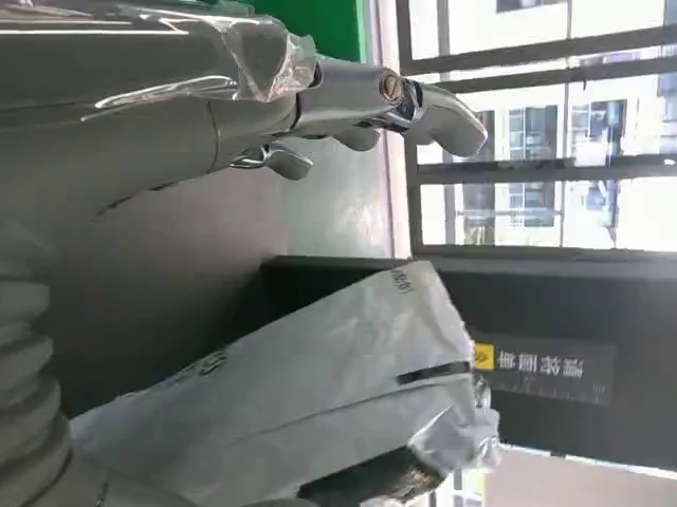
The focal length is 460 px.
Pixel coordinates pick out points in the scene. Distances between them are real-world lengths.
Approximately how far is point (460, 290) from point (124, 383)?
0.253m

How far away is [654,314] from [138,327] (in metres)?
0.361

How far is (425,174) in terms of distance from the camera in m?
2.594

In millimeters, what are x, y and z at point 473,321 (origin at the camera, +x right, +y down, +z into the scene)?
(110, 55, 361)

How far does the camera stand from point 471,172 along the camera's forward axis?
2502mm

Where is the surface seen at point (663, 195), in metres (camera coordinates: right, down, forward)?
(1.636, -0.291, 2.144)

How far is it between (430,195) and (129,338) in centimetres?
250.1

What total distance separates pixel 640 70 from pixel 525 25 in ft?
1.927

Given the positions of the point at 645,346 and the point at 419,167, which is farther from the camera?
the point at 419,167

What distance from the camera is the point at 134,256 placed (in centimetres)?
31.8

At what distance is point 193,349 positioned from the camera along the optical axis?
0.372 meters

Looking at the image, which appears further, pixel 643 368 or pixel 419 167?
pixel 419 167

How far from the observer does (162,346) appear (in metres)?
0.342

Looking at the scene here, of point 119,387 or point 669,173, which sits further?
point 669,173

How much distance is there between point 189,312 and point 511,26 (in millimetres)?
2377

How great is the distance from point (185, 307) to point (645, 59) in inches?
98.25

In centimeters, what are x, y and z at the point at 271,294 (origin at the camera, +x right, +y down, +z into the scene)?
(-6.5, 4.0, 45.3)

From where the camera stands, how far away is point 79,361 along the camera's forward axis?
0.918 ft

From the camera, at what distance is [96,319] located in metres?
0.291

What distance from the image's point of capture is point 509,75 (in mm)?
2268

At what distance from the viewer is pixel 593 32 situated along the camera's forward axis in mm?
2061
